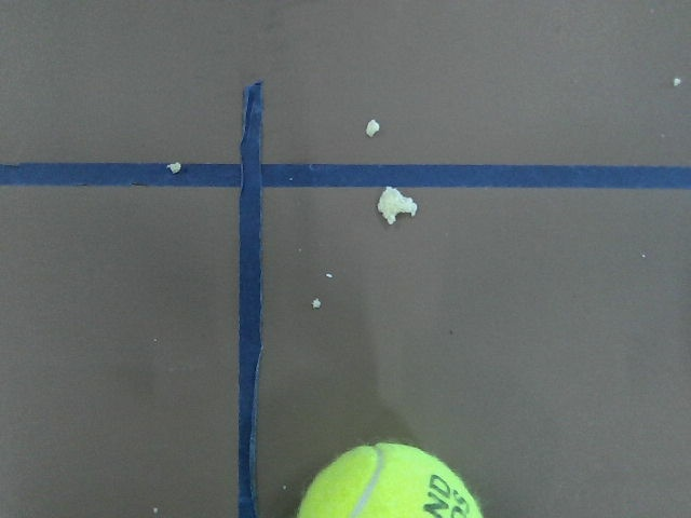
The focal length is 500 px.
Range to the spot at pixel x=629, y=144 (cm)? 21.9 cm.
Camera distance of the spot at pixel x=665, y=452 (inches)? 8.6 in.
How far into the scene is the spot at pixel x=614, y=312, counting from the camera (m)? 0.218 m.
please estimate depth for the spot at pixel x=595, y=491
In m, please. 0.217 m.
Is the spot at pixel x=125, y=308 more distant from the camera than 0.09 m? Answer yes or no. Yes.
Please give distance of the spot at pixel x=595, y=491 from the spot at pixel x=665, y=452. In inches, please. 1.4 in.
